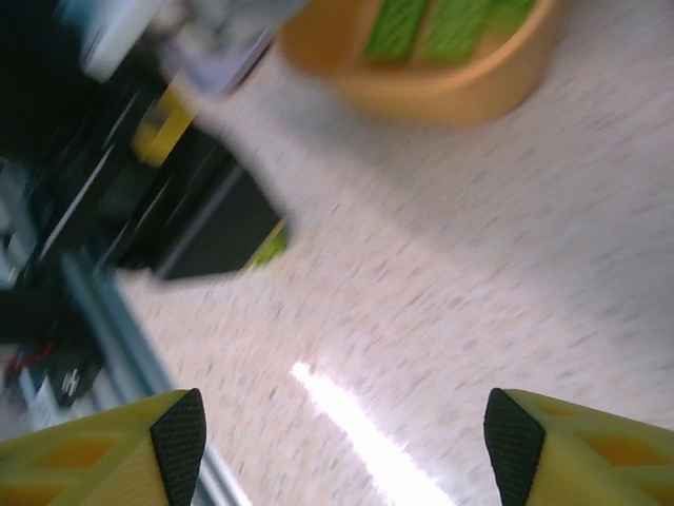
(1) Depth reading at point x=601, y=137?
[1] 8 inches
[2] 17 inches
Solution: 1
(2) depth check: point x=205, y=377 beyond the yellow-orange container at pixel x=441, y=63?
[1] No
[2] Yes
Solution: 2
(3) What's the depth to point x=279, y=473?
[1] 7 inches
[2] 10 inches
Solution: 2
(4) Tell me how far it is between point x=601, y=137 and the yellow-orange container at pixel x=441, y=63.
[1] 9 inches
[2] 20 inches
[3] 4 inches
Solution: 3
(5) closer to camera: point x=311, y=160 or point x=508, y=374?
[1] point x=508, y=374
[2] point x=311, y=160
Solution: 1
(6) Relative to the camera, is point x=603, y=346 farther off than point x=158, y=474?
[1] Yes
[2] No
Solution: 1
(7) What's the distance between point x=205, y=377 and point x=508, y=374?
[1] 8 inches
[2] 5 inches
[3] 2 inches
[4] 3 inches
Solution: 1
